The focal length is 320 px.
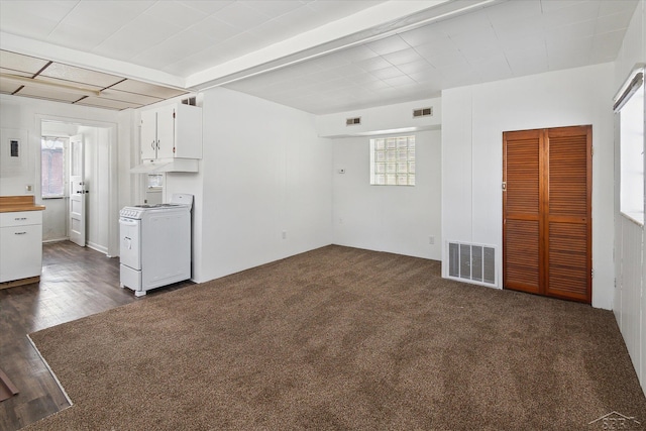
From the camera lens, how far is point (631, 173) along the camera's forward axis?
2828 mm

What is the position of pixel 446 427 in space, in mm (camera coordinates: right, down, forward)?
(685, 1174, 1798)

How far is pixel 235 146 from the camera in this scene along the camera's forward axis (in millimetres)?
4816

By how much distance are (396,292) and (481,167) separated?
198 centimetres

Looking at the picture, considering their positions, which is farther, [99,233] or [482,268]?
[99,233]

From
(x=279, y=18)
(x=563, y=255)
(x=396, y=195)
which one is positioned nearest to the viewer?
(x=279, y=18)

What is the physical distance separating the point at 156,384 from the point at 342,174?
532 centimetres

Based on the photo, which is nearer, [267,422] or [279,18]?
[267,422]

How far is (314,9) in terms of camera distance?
2627 mm

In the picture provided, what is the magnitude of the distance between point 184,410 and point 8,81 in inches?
183

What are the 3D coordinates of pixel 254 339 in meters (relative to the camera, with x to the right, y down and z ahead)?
(-0.59, 1.08, 2.83)

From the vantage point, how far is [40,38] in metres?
3.16

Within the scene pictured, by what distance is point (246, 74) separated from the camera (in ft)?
12.3

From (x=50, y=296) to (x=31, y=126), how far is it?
272cm

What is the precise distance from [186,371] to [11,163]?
4.60 metres

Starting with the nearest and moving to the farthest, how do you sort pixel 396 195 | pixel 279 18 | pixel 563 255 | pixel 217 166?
pixel 279 18 → pixel 563 255 → pixel 217 166 → pixel 396 195

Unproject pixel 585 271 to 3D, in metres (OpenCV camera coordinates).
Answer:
(2.92, 0.62, 3.61)

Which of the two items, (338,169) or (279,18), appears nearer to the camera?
(279,18)

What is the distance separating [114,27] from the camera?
2.93m

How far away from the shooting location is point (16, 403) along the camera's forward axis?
2.03 m

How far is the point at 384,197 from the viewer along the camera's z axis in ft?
20.8

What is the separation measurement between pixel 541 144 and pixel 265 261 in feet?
13.8

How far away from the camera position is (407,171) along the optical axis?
19.9ft
